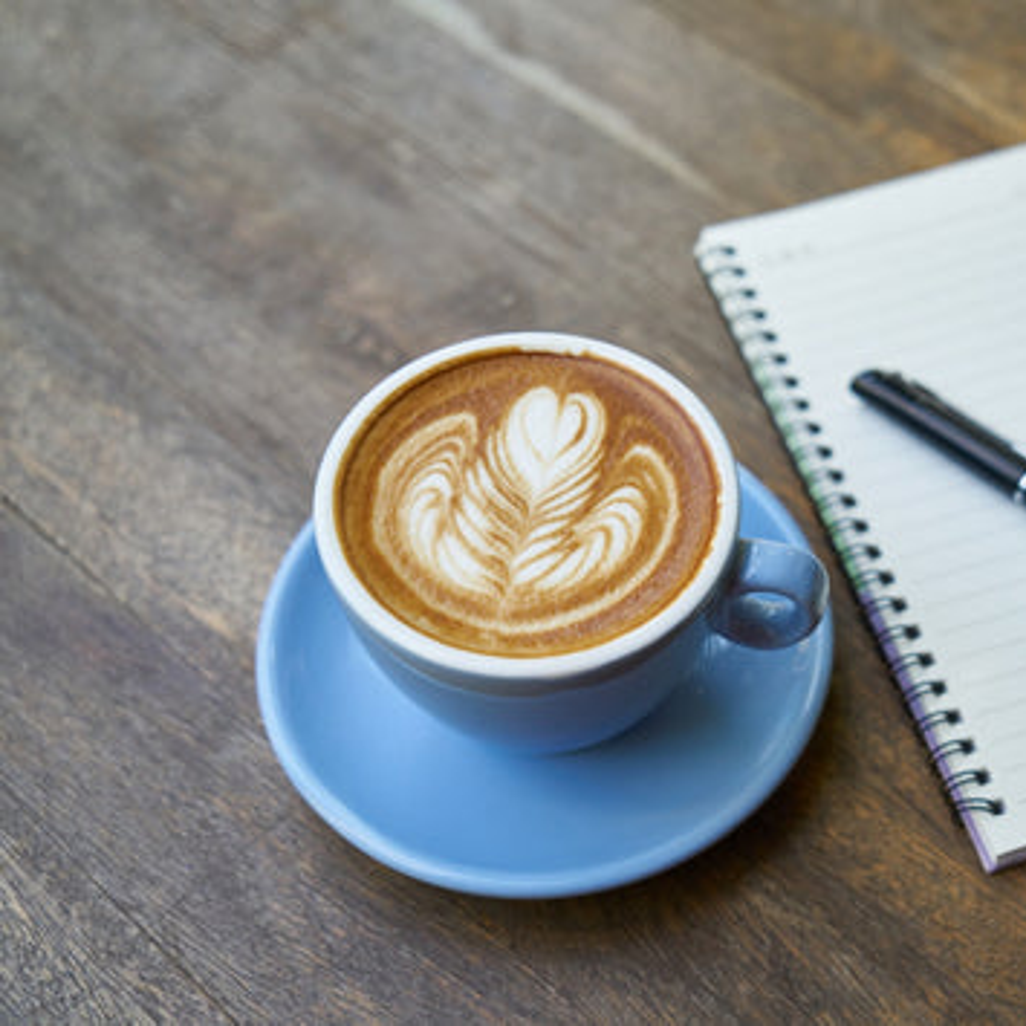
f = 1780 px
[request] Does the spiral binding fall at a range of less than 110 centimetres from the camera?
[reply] Yes
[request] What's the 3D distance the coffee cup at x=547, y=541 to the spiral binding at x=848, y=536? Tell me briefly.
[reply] Close to 10.0 centimetres.
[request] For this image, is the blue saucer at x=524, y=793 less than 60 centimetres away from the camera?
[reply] Yes
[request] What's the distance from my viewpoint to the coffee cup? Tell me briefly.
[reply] Close to 38.9 centimetres.
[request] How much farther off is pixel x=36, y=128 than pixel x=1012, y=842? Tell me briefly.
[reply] It's 9.9 centimetres farther away.
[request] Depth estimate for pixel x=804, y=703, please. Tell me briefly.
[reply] Estimated at 42.0 centimetres.
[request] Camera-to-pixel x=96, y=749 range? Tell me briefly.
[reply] Pixel x=96, y=749 sits about 42.3 centimetres away.
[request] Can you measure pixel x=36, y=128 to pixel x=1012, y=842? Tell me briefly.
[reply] Estimated: 34.4 centimetres.
